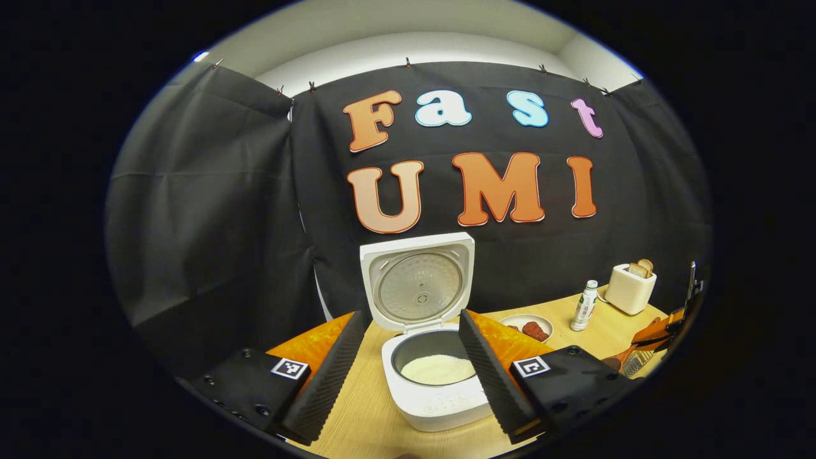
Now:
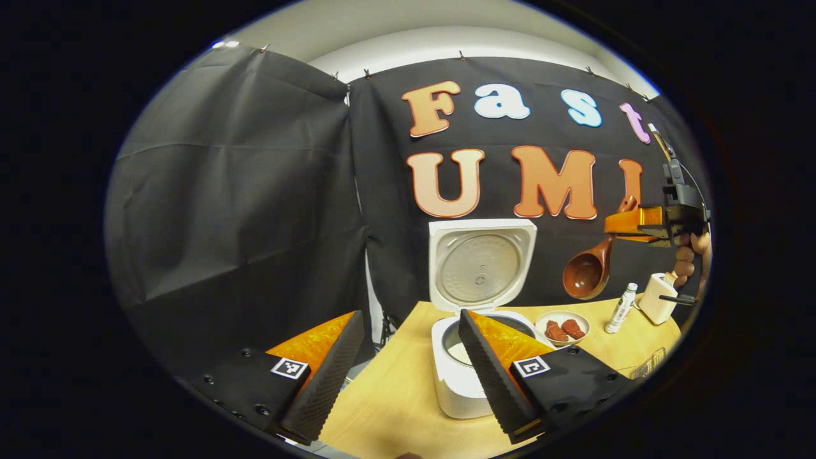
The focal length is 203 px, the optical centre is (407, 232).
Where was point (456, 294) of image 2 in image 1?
[399, 313]
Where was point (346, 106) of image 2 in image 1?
[288, 123]
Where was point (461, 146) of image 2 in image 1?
[400, 159]
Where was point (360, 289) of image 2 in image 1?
[315, 310]
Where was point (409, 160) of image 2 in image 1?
[349, 177]
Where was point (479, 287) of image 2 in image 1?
[422, 305]
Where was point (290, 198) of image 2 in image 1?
[232, 224]
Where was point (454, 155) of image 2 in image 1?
[393, 169]
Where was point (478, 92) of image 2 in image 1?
[420, 100]
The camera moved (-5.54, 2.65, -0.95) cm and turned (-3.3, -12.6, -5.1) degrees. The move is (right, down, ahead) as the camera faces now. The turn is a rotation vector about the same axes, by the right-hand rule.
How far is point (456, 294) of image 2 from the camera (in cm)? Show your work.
Match in image 1: (399, 313)
Lens distortion: too large to triangulate
Depth by eye ≈ 47.7 cm
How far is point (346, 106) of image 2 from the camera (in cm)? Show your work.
Match in image 1: (288, 123)
Lens distortion: too large to triangulate
Depth by eye ≈ 94.3 cm
